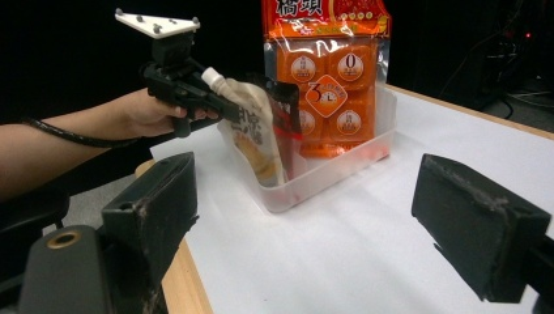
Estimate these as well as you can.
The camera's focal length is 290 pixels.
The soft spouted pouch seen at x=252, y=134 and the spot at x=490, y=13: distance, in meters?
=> 1.472 metres.
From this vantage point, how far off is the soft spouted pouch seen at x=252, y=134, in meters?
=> 0.312 metres.
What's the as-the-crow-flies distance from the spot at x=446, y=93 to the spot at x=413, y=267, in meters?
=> 1.512 metres.
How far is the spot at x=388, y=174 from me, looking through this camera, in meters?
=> 0.398 metres.
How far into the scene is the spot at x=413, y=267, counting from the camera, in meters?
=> 0.281 metres.
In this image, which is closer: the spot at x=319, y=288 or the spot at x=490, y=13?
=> The spot at x=319, y=288.
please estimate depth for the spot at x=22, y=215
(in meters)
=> 0.397 metres.
